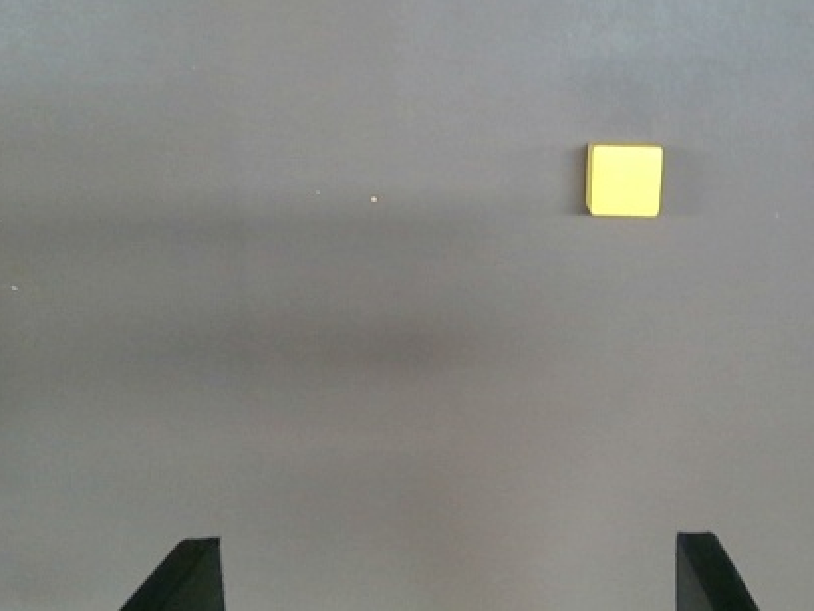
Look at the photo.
What gripper opening do I need for the block?
A. 6 cm
B. 11 cm
A. 6 cm
depth of the block
A. 55 cm
B. 33 cm
A. 55 cm
